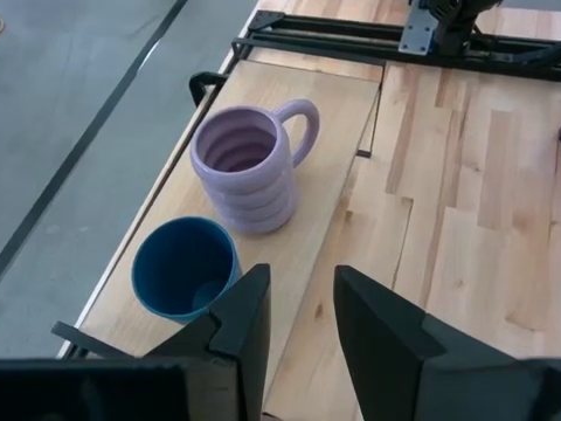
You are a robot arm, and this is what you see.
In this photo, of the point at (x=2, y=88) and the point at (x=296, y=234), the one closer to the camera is the point at (x=296, y=234).
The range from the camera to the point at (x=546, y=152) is 56.6 cm.
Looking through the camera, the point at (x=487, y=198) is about 54.0 cm away.
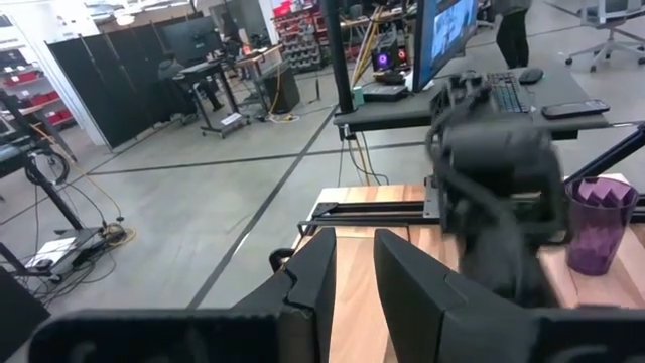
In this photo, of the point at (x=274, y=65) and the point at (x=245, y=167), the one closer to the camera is the point at (x=245, y=167).
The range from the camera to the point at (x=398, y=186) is 94.2 cm.
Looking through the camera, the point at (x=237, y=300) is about 184.2 cm away.
